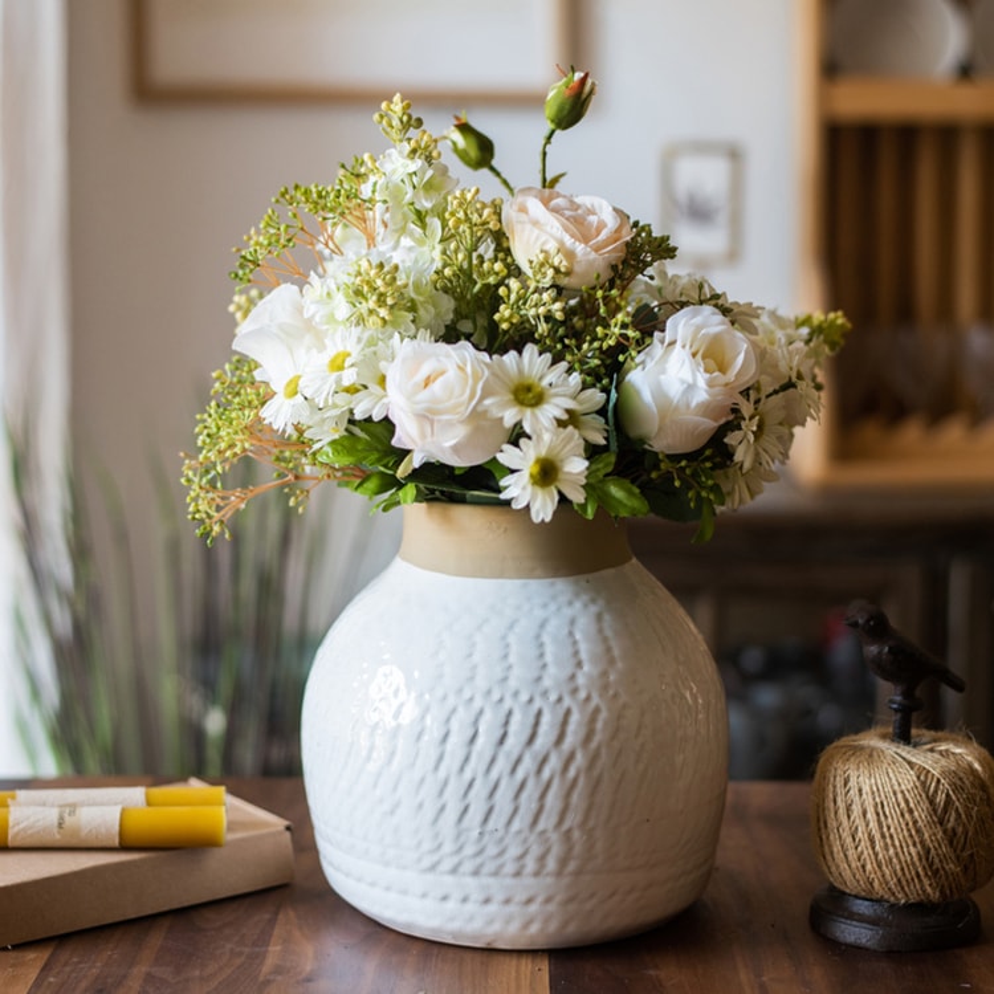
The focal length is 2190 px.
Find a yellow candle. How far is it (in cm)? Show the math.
Location: (172, 827)
Endpoints: (121, 828), (225, 825)
Size in pixels = sqrt((225 - 121)^2 + (828 - 825)^2) = 104 px
True size: about 5.9 cm
Distance from the camera = focal length * true size / size in pixels = 2190 * 5.9 / 104 = 124.2 cm
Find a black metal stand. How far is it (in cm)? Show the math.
Location: (893, 923)
Endpoints: (810, 916), (980, 929)
Size in pixels = sqrt((980 - 810)^2 + (929 - 916)^2) = 170 px
True size: about 9.2 cm
Distance from the camera = focal length * true size / size in pixels = 2190 * 9.2 / 170 = 118.5 cm
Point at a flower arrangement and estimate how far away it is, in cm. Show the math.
Location: (491, 346)
Endpoints: (236, 320), (819, 388)
Size in pixels = sqrt((819 - 236)^2 + (388 - 320)^2) = 587 px
True size: about 31.0 cm
Distance from the camera = focal length * true size / size in pixels = 2190 * 31.0 / 587 = 115.7 cm
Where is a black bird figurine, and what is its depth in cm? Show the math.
Location: (897, 663)
Endpoints: (858, 601), (920, 707)
Size in pixels = sqrt((920 - 858)^2 + (707 - 601)^2) = 123 px
True size: about 6.6 cm
Distance from the camera = focal length * true size / size in pixels = 2190 * 6.6 / 123 = 117.5 cm
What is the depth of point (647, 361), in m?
1.124
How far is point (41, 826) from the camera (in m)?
1.219
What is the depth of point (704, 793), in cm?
117.8
